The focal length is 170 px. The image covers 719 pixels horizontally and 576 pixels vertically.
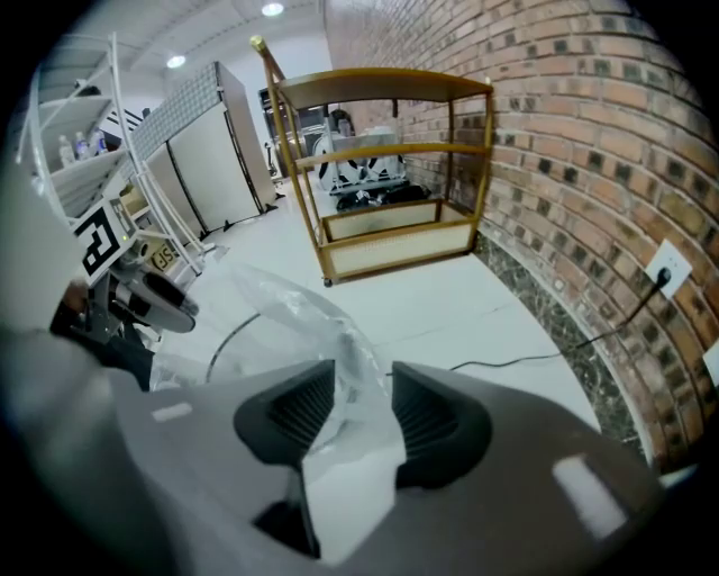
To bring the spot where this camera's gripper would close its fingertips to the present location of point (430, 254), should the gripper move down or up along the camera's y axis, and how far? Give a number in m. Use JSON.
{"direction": "up", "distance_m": 0.162}

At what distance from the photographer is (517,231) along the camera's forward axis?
0.46m

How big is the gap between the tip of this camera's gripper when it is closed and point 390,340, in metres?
0.40

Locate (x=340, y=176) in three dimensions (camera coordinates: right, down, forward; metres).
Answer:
(-0.158, -0.786, 1.142)

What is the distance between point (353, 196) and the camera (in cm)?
110.4

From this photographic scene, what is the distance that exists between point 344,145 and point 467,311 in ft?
4.05

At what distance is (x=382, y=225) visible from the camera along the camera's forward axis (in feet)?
2.74

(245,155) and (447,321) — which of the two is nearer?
(447,321)

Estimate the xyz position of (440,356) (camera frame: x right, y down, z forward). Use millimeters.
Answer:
(214, 202, 418)

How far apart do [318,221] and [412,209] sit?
1.529ft

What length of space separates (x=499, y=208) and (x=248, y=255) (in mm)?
1374

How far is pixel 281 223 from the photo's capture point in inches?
53.51

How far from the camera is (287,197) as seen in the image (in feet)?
7.06

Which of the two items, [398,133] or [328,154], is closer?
[328,154]

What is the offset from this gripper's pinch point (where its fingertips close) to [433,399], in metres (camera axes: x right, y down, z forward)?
(0.041, 0.004, -0.037)

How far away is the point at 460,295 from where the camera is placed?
1.822 feet

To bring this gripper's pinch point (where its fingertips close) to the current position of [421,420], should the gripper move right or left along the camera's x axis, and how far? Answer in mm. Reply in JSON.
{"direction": "right", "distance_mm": 40}

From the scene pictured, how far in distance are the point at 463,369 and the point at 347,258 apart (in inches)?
19.50

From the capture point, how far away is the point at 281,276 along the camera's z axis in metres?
0.79

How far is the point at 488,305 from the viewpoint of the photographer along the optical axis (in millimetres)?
504

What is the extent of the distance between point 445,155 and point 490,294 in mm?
711

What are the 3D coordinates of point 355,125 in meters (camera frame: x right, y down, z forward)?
(-0.118, -2.786, 2.401)

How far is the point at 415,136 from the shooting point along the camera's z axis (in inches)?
35.17

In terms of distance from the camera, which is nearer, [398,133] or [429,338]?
[429,338]

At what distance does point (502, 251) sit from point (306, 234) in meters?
1.08

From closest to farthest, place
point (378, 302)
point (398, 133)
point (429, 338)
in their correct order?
1. point (429, 338)
2. point (378, 302)
3. point (398, 133)

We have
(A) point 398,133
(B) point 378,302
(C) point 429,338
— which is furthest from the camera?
(A) point 398,133
